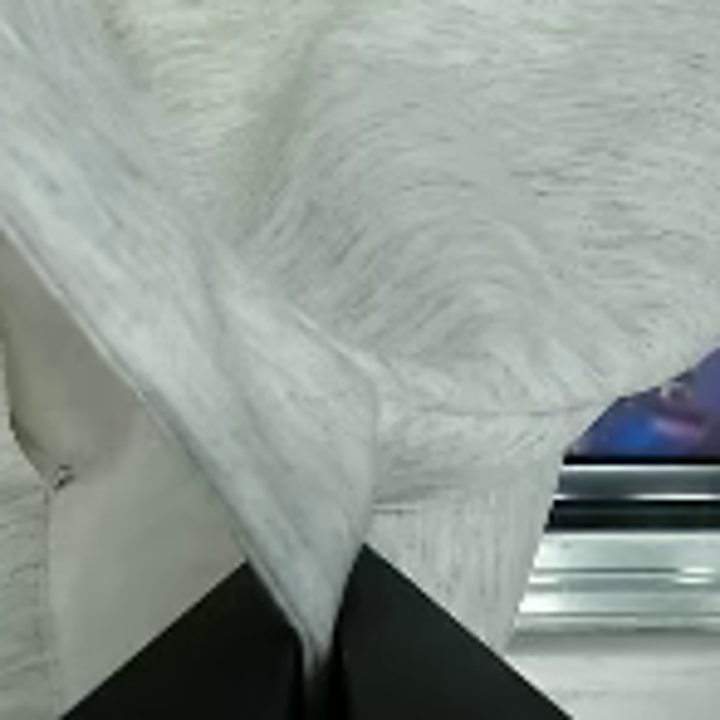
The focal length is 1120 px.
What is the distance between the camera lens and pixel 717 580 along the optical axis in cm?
41.5

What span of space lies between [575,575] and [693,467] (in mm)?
57

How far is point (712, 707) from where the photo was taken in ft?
1.400

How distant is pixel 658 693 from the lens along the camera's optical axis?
16.72 inches

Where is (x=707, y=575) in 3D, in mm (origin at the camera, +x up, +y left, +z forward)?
(-79, -128, 414)

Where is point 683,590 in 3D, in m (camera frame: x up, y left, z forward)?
(-0.085, -0.119, 0.415)

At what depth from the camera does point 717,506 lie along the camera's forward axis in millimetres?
409

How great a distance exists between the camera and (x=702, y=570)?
16.30 inches

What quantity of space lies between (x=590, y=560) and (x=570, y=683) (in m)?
0.050

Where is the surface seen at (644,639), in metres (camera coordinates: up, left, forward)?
(-0.105, -0.106, 0.420)

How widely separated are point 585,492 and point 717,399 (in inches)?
2.20

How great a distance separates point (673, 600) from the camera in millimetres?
416

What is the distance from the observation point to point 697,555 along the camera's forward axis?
0.413m

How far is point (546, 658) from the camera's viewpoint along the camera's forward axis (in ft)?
1.378

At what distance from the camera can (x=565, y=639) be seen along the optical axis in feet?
1.373
